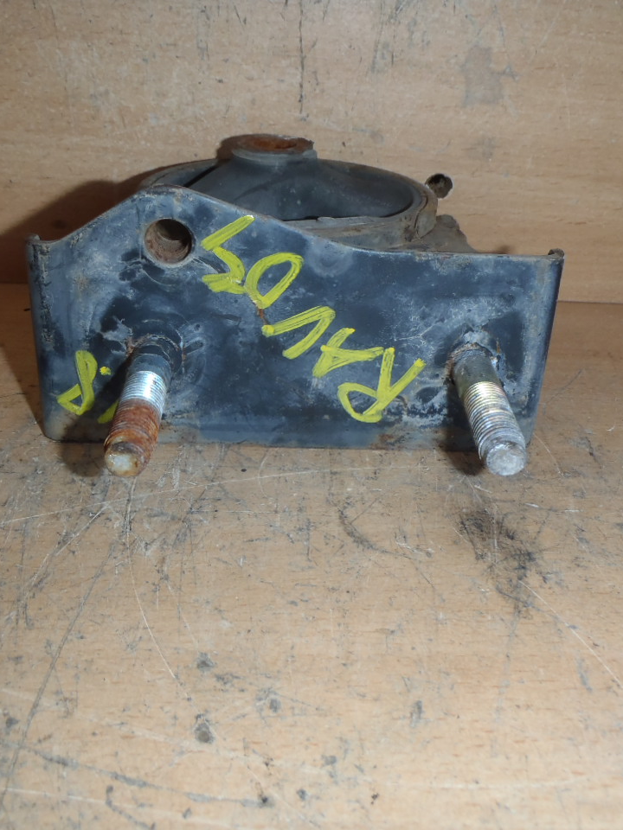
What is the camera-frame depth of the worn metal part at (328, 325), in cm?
27.0
